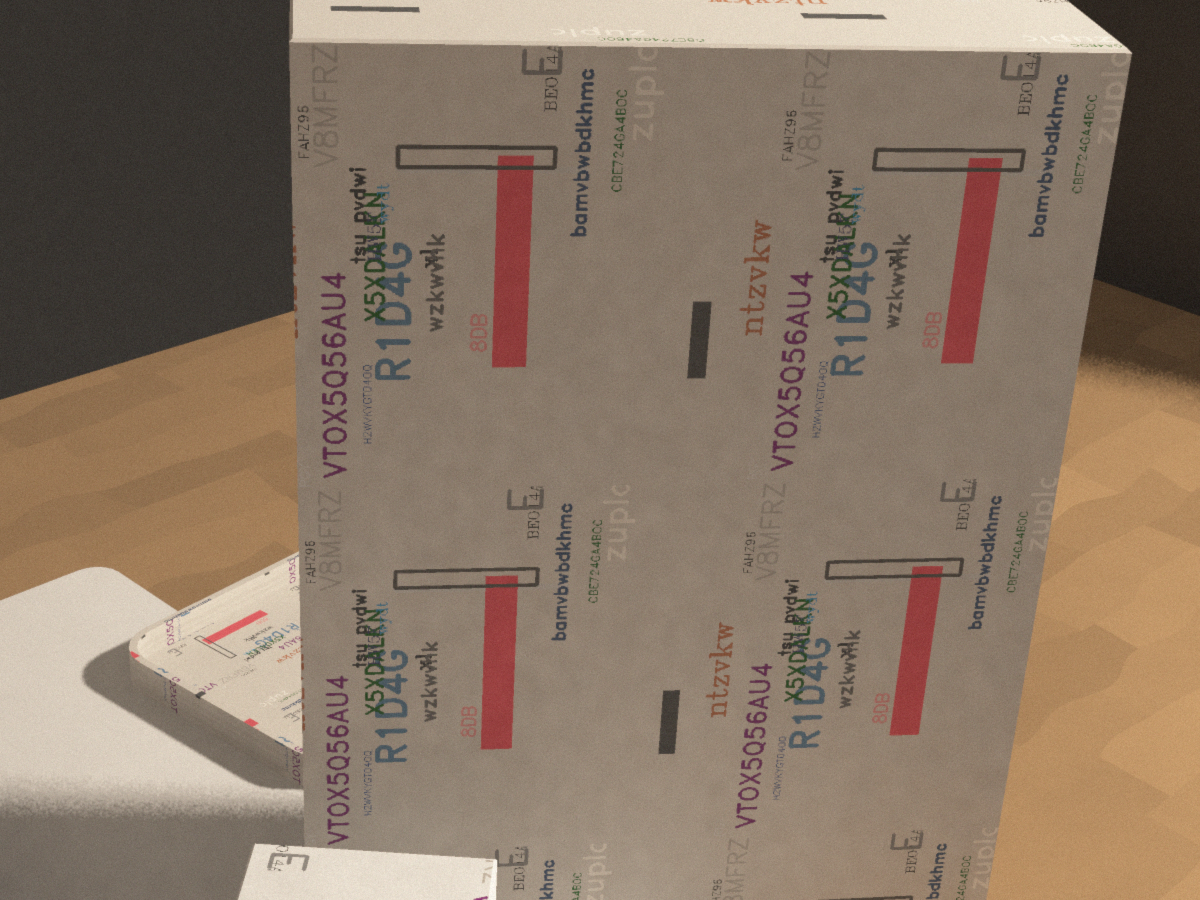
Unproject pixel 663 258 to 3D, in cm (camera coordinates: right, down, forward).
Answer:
(1.6, -4.7, 50.2)

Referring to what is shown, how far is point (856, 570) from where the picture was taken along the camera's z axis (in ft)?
1.81

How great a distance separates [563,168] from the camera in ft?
1.60

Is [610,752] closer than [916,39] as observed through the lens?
No

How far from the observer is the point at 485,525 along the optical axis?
530 millimetres

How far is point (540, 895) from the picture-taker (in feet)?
1.93

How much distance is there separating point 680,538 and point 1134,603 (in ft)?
1.06

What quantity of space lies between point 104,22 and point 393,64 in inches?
139.08

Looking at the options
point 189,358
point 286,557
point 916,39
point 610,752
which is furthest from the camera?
point 189,358

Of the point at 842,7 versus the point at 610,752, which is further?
the point at 610,752

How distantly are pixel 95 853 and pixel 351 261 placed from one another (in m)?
0.24

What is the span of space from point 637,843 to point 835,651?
0.08 meters

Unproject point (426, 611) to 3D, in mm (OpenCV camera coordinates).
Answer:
(-46, 43, 540)

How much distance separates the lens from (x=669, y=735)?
56.8cm

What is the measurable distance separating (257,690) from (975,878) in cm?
25.4

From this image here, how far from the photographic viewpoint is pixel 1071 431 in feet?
3.07

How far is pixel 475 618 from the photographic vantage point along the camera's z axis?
543 mm

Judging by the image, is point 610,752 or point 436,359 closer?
point 436,359

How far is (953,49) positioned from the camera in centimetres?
48.8

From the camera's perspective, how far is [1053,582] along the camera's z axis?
811 millimetres

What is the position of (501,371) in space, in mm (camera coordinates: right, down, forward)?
(-25, -20, 511)

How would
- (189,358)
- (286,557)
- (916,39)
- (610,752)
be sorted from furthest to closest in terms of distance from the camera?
(189,358), (286,557), (610,752), (916,39)

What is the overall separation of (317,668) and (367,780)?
3.9 cm
